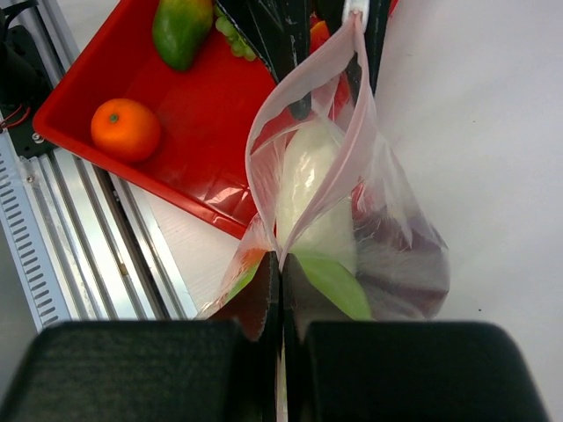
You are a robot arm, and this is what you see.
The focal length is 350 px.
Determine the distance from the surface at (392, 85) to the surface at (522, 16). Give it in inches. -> 8.3
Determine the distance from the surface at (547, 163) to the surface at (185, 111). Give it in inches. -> 17.9
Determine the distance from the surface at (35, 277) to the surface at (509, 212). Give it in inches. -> 22.2
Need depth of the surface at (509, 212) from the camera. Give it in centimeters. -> 40.2
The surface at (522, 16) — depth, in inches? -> 18.3
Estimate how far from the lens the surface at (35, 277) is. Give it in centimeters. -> 40.2
